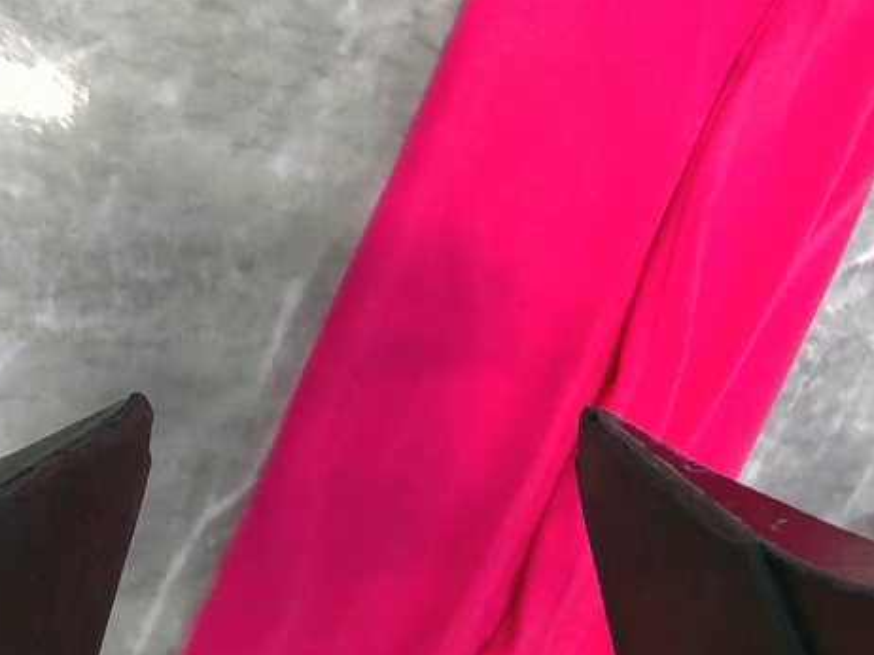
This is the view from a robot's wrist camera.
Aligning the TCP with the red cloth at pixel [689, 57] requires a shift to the right.
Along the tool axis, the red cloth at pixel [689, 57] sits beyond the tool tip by 15.9 cm.
